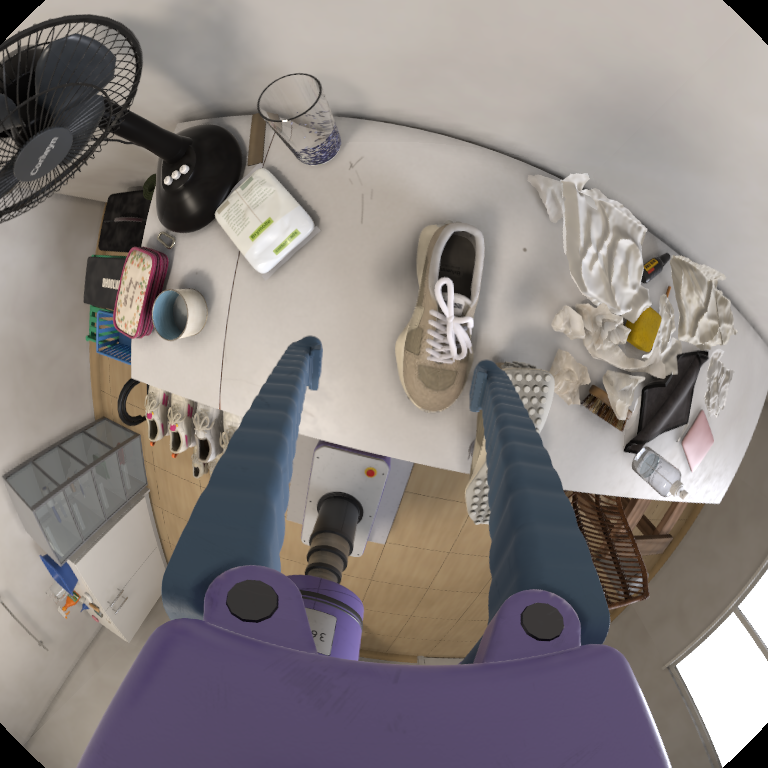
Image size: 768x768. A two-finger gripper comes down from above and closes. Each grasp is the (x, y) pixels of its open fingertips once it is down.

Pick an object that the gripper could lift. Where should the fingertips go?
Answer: [[666, 500], [686, 476]]

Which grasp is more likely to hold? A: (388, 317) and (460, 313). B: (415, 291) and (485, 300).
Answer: B

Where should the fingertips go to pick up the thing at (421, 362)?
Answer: [[412, 313], [482, 312]]

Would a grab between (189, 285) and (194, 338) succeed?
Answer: Yes

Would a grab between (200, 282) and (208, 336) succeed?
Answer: No

